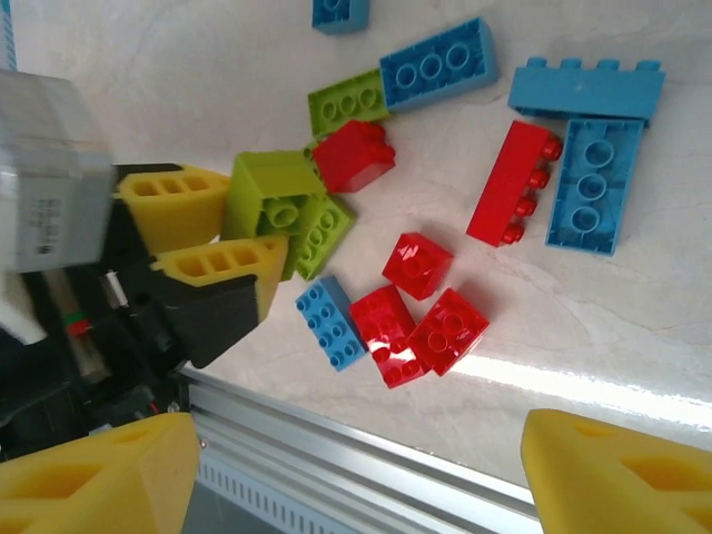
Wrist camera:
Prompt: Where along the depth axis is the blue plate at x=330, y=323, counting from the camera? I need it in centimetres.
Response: 31.8 cm.

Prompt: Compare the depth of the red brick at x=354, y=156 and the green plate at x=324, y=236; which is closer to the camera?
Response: The red brick.

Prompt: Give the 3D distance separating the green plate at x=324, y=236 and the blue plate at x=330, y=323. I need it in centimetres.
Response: 6.3 cm.

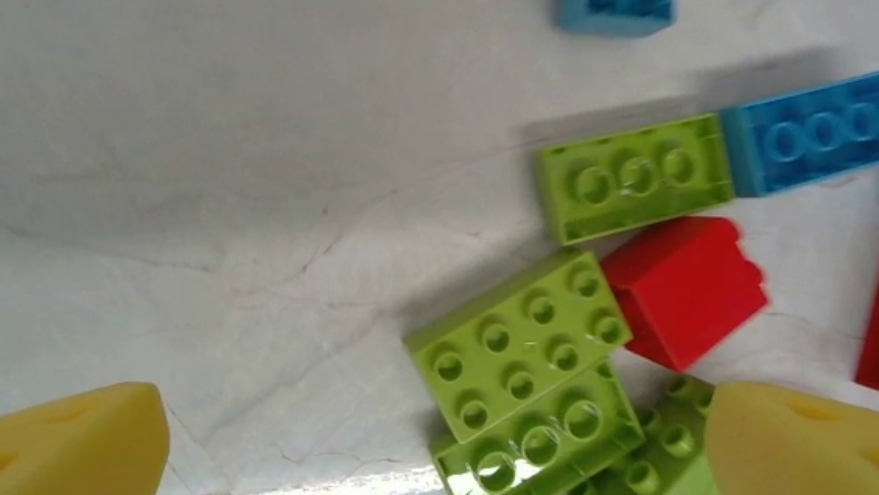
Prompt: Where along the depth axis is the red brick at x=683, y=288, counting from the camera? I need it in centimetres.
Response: 18.1 cm.

